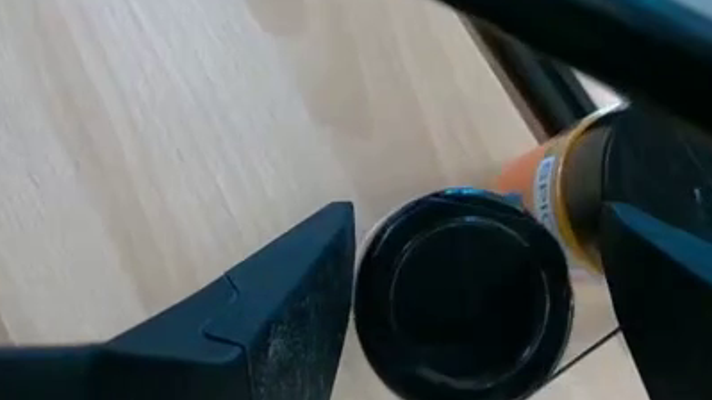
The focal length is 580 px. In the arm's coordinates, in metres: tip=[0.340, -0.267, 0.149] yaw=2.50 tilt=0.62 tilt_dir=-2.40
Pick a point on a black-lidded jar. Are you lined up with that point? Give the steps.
Black-lidded jar: at (466, 299)
Where the gripper would land if it went straight down: (476, 228)
Gap right in the picture ≈ -0.003 m
Gap up in the picture ≈ -0.013 m
Picture right, in the arm's axes = (cos(yaw), sin(yaw)) = (cos(2.50), sin(2.50)) = (-0.801, 0.598)
Picture up, in the arm's axes = (-sin(yaw), cos(yaw)) = (-0.598, -0.801)
Move = gap right × picture right + gap up × picture up = -0.003 × (-0.801, 0.598) + (-0.013) × (-0.598, -0.801) = (0.010, 0.009) m
New position = tip + move = (0.340, -0.267) + (0.010, 0.009) = (0.350, -0.258) m
Distance to move = √(0.010² + 0.009²) = 0.013 m
Lined up (within 0.02 m)? 0.013 < 0.02, so yes
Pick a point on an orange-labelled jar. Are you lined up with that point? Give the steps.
Orange-labelled jar: at (561, 190)
Where the gripper would land if it went straight down: (476, 228)
Gap right in the picture ≈ 0.022 m
Gap up in the picture ≈ 0.010 m
Picture right, in the arm's axes = (cos(yaw), sin(yaw)) = (cos(2.50), sin(2.50)) = (-0.801, 0.598)
Picture up, in the arm's axes = (-sin(yaw), cos(yaw)) = (-0.598, -0.801)
Move = gap right × picture right + gap up × picture up = 0.022 × (-0.801, 0.598) + 0.010 × (-0.598, -0.801) = (-0.024, 0.005) m
New position = tip + move = (0.340, -0.267) + (-0.024, 0.005) = (0.316, -0.262) m
Distance to move = √((-0.024)² + 0.005²) = 0.025 m
Lined up (within 0.02 m)? 0.025 ≥ 0.02, so no
